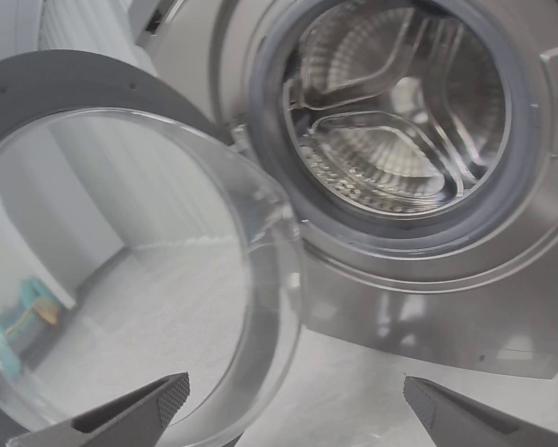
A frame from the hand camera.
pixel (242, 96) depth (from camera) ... 0.304 m
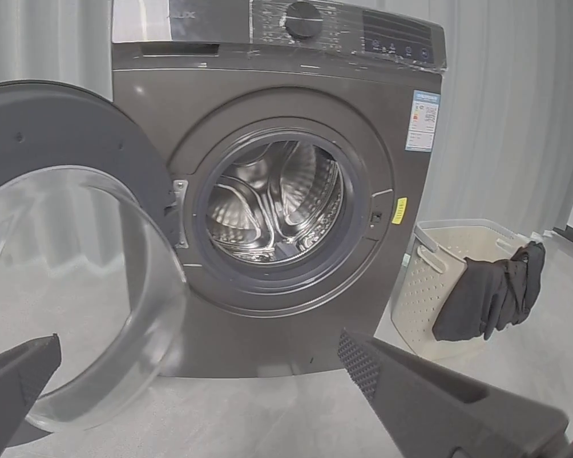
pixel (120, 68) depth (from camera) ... 0.356 m
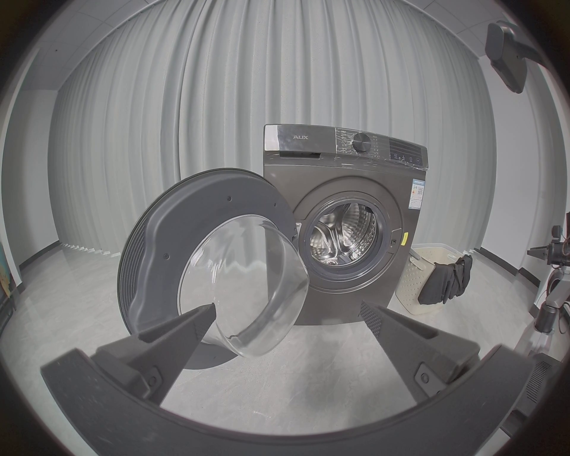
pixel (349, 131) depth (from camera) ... 0.405 m
